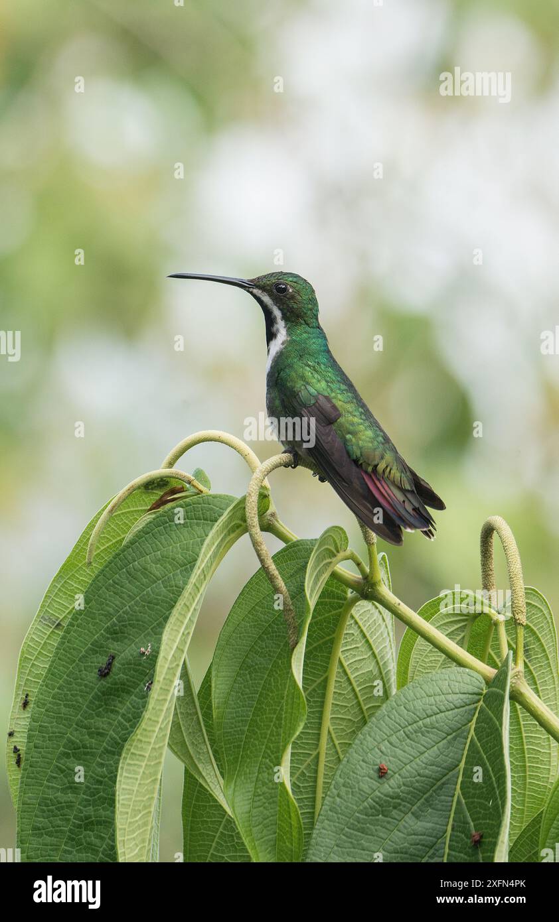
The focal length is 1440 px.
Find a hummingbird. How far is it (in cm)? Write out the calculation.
Location: (331, 412)
Opposite edges: (248, 279), (429, 538)
Apparent span = √((429 - 248)² + (538 - 279)²) = 316 px
Physical span ≈ 10.5 cm
Distance = focal length × physical span / apparent span = 1440 × 10.5 / 316 = 47.8 cm
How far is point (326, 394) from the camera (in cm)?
49.4
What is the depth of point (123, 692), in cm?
35.4
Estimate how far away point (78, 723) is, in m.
0.353
